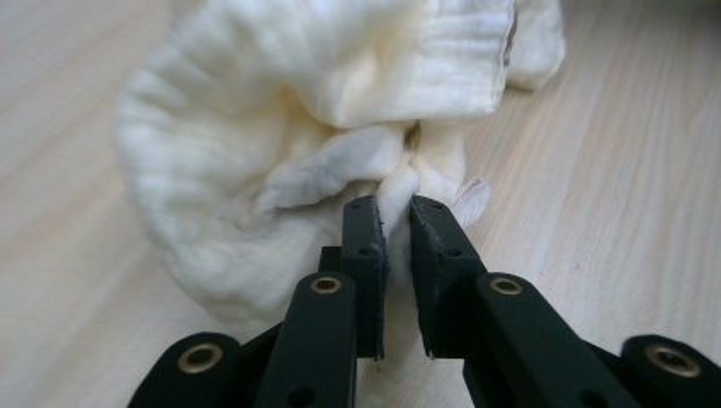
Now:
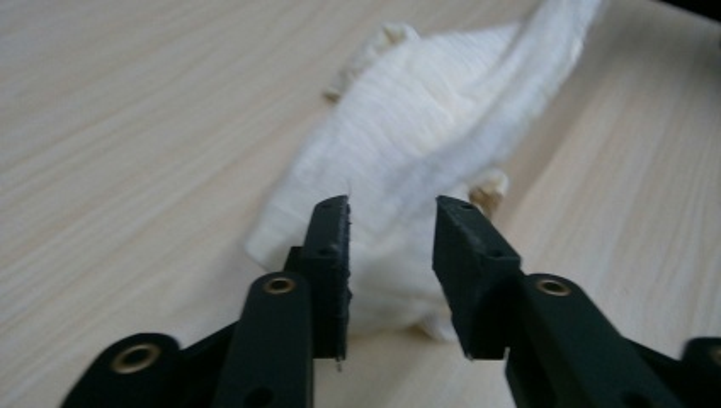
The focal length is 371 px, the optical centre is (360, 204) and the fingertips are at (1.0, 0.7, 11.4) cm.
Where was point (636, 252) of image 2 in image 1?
[589, 211]
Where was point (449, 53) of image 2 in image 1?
out of view
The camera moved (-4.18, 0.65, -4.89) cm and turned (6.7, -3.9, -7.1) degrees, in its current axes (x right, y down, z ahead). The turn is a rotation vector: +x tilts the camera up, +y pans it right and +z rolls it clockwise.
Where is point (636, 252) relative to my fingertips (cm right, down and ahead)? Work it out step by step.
Match in image 1: (589, 211)
Lens distortion: small
With the camera's turn undone = (589, 211) rotated by (-6.7, 3.9, 7.1) degrees = (623, 288)
Shift in y = 288 - 252 = 36 px
Pixels from centre = 288 - 204 = 84 px
Depth = (focal length * move down - pixels from centre * move ahead) / shift = (371 * 0.65 - 84 * (-4.89)) / 36 = (241.15 - (-410.76)) / 36 = 651.91 / 36 = 18.1 cm
Right of the camera ~ 13.7 cm
Down from the camera ~ 2.4 cm
Offset = (right, down, depth) - fingertips = (13.7, 2.4, 18.1) - (1.0, 0.7, 11.4) = (12.7, 1.7, 6.7) cm
Between the fingers? no
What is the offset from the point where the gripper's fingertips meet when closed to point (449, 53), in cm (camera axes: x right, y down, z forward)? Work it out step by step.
Match in image 1: out of view, so can't triangulate
Estimated depth ~ 18.5 cm
Right of the camera = (x - centre x) * depth / focal length = (449 - 360) * 18.5 / 371 = 4.4 cm
Down from the camera = (y - centre y) * depth / focal length = (53 - 204) * 18.5 / 371 = -7.5 cm
Offset = (right, down, depth) - fingertips = (4.4, -7.5, 18.5) - (1.0, 0.7, 11.4) = (3.4, -8.2, 7.1) cm
Between the fingers? no
